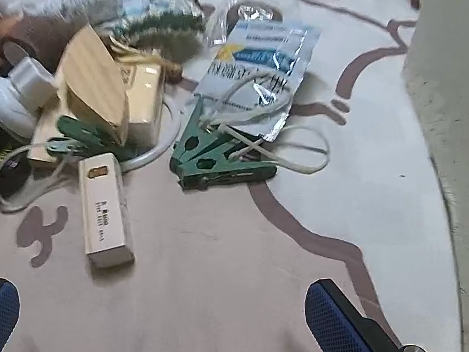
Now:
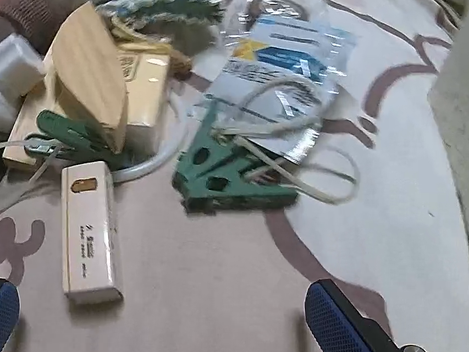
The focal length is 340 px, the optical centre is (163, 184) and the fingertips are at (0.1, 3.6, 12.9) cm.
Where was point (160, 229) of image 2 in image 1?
[162, 203]
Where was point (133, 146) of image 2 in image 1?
[135, 140]
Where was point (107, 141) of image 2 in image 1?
[114, 137]
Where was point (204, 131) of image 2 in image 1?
[194, 123]
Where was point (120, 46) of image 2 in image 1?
[118, 60]
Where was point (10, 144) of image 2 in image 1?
[33, 146]
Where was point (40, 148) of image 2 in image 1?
[59, 148]
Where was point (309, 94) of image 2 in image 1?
[280, 83]
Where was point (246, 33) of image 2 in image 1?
[226, 38]
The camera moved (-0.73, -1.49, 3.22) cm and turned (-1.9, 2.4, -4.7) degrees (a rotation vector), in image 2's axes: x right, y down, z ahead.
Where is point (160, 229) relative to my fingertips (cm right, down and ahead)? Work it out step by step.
Match in image 1: (162, 203)
Lens distortion: small
With the camera's turn undone = (162, 203) rotated by (1.9, -2.4, 4.7) degrees = (147, 191)
Disparity in y = 191 − 229 = -38 px
Pixels from centre = 191 − 184 = 7 px
Depth = (focal length × move down − pixels from centre × move ahead) ÷ disparity = (340 × (-1.49) − 7 × 3.22) ÷ (-38) = (-506.6 − 22.54) ÷ (-38) = -529.14 ÷ (-38) = 13.9 cm
Right of the camera = (x − centre x) × depth ÷ focal length = (160 − 163) × 13.9 ÷ 340 = -0.1 cm
Down from the camera = (y − centre y) × depth ÷ focal length = (229 − 184) × 13.9 ÷ 340 = 1.8 cm
Offset = (right, down, depth) − fingertips = (-0.1, 1.8, 13.9) − (0.1, 3.6, 12.9) = (-0.2, -1.8, 1.0) cm
Would closing now pinch that exact spot? maybe
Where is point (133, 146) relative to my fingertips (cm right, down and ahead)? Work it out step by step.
Match in image 1: (135, 140)
Lens distortion: small
With the camera's turn undone = (135, 140) rotated by (1.9, -2.4, 4.7) degrees = (125, 126)
Disparity in y = 126 − 146 = -20 px
Pixels from centre = 126 − 184 = -58 px
Depth = (focal length × move down − pixels from centre × move ahead) ÷ disparity = (340 × (-1.49) − (-58) × 3.22) ÷ (-20) = (-506.6 − (-186.76)) ÷ (-20) = -319.84 ÷ (-20) = 16.0 cm
Right of the camera = (x − centre x) × depth ÷ focal length = (133 − 163) × 16.0 ÷ 340 = -1.4 cm
Down from the camera = (y − centre y) × depth ÷ focal length = (146 − 184) × 16.0 ÷ 340 = -1.8 cm
Offset = (right, down, depth) − fingertips = (-1.4, -1.8, 16.0) − (0.1, 3.6, 12.9) = (-1.5, -5.4, 3.1) cm
Would closing now pinch that exact spot? no
